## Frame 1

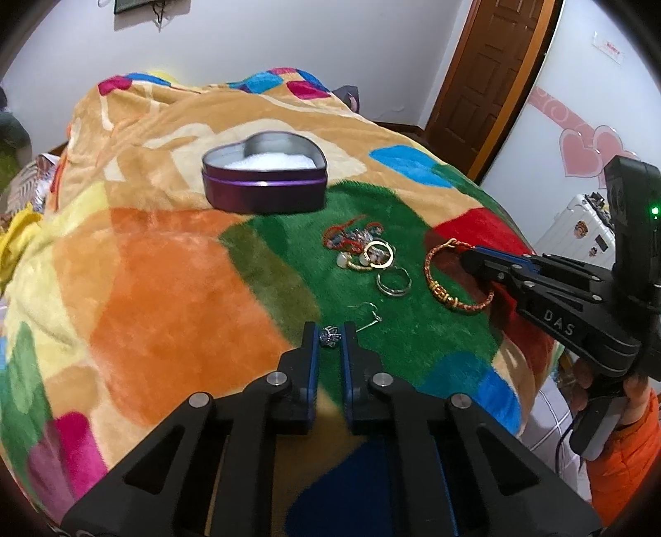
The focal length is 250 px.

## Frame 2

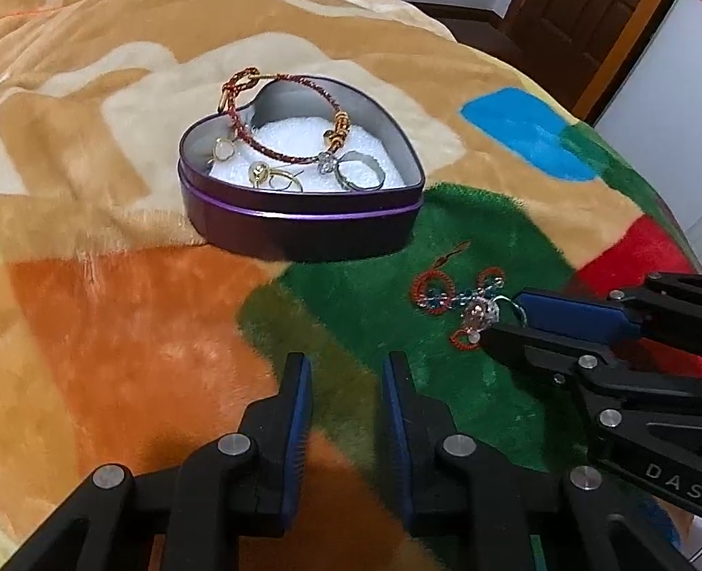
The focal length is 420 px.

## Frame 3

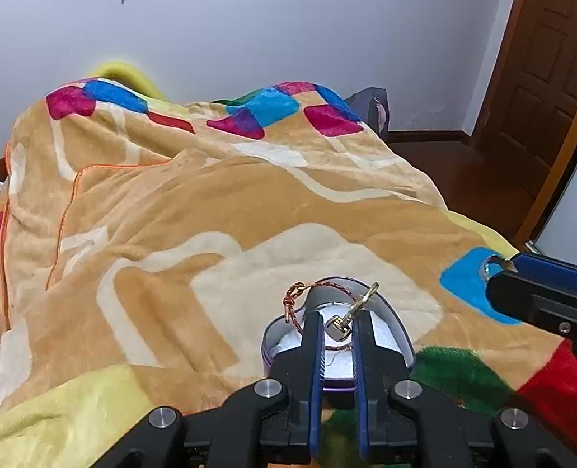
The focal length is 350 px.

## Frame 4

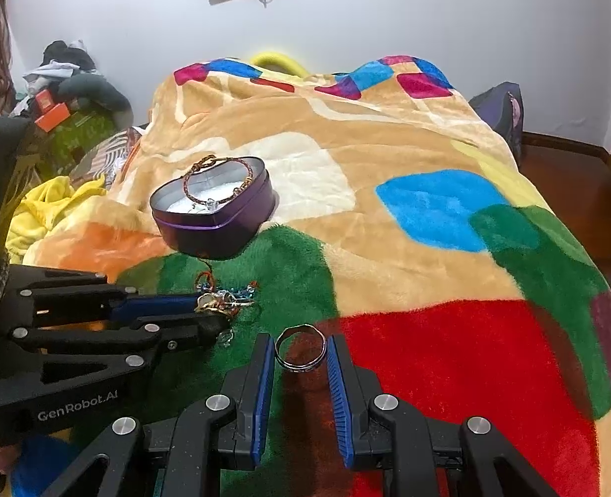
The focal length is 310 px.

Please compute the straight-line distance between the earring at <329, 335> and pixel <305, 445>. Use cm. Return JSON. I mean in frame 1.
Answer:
{"value_cm": 5.3}
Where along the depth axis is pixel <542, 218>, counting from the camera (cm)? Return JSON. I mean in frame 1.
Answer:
{"value_cm": 79.6}
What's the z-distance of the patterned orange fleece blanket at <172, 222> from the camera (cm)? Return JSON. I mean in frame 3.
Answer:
{"value_cm": 32.6}
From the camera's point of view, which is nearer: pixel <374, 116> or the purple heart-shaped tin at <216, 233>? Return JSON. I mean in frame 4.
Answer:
{"value": "purple heart-shaped tin at <216, 233>"}
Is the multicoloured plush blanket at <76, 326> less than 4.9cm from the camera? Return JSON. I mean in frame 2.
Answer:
{"value": false}
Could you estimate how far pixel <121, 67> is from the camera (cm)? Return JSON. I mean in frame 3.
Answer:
{"value_cm": 113.2}
